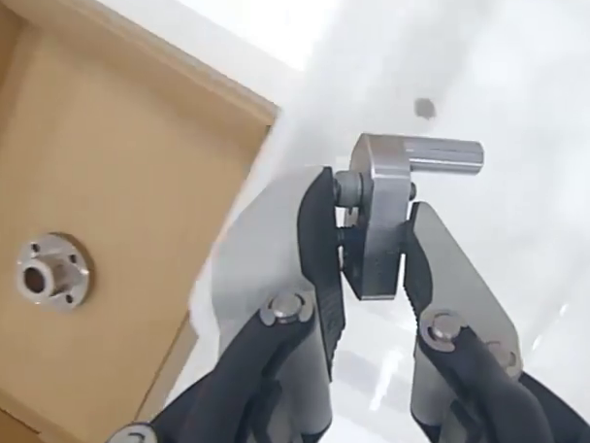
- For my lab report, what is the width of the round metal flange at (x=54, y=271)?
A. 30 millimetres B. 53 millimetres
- B.
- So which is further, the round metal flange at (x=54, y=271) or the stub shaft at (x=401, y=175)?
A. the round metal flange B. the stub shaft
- A.
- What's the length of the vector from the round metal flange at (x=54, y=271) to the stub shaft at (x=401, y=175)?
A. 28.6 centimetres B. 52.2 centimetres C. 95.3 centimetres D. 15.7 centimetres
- A.
